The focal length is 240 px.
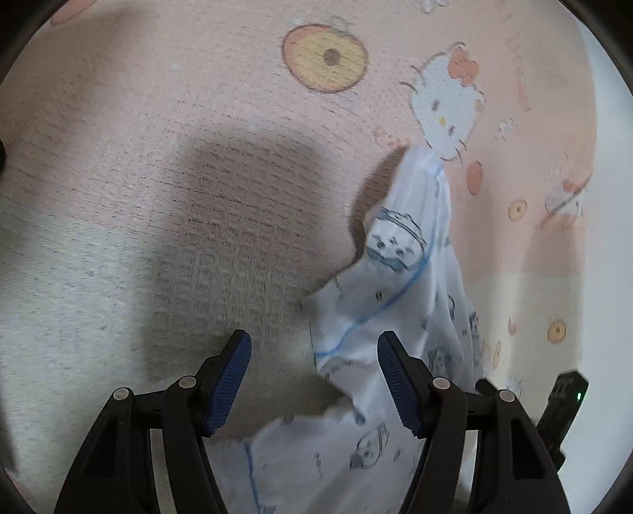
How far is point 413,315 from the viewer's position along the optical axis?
0.474ft

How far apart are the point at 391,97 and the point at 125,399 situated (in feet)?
0.885

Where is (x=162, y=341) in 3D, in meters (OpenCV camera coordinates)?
(-0.067, 0.033, 0.089)

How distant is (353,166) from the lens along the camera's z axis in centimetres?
16.5

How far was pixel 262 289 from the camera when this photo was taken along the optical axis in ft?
0.397

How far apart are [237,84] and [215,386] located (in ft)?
0.541

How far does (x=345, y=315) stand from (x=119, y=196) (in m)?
0.137

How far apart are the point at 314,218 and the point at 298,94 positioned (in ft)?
0.307

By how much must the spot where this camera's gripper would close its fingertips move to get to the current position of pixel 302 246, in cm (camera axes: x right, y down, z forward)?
(-0.6, -4.7, 0.8)

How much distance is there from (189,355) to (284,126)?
0.143 metres

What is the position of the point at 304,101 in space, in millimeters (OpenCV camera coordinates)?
(-6, -118, 144)

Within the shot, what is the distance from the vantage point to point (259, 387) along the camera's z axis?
0.378 ft

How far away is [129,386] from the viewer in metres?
0.075

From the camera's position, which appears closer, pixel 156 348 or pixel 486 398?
pixel 486 398

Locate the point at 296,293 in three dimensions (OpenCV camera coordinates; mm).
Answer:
(-9, 15, 132)

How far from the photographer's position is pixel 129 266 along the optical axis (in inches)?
3.35

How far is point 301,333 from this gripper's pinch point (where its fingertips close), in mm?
6

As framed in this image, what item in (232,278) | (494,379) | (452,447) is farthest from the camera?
(494,379)

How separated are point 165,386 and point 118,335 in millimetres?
31

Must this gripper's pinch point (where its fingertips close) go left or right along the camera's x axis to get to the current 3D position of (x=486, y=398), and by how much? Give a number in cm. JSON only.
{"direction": "right", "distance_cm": 6.3}

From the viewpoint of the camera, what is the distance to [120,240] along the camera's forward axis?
83mm

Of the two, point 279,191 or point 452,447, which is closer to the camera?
point 452,447

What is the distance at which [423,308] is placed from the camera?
0.143 metres

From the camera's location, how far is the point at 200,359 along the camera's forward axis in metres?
0.098

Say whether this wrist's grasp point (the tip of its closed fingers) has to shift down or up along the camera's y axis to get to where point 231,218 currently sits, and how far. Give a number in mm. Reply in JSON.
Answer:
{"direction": "up", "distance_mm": 59}

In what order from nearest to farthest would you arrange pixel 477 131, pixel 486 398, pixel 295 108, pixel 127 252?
1. pixel 486 398
2. pixel 127 252
3. pixel 295 108
4. pixel 477 131

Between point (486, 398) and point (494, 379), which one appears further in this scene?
point (494, 379)
